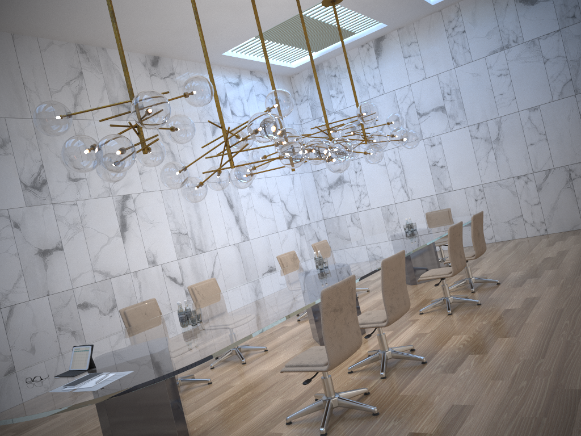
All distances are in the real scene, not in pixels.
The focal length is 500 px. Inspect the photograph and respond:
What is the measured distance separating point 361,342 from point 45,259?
5016 millimetres

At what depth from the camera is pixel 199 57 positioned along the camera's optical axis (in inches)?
391

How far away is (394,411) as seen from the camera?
3610 millimetres

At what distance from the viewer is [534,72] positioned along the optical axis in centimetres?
971

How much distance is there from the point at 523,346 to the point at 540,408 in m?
1.21

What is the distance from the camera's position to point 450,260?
19.1ft

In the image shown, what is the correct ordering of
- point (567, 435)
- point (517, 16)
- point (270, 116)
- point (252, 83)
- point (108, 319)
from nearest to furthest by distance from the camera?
point (567, 435)
point (270, 116)
point (108, 319)
point (517, 16)
point (252, 83)

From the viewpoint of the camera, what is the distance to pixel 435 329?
5.37 m

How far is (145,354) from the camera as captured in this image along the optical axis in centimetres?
351

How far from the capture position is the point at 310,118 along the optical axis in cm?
1270

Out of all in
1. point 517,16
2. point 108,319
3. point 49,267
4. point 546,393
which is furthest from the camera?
point 517,16

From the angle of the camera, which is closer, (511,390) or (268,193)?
(511,390)

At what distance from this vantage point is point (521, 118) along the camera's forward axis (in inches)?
392

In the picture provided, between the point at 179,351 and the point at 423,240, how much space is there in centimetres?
403

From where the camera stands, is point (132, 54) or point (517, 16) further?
point (517, 16)

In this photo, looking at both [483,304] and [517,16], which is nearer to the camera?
[483,304]

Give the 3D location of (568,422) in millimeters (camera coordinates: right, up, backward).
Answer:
(1614, -1185, -2923)

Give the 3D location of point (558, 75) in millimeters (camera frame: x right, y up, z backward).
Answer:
(5046, 2681, -9491)

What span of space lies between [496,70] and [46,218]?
28.4ft

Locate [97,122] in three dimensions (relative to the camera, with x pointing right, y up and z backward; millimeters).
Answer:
(-3080, 1529, -8046)

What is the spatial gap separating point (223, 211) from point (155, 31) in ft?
11.5

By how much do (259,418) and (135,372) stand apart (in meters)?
1.41

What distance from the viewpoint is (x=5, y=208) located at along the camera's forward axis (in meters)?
6.66
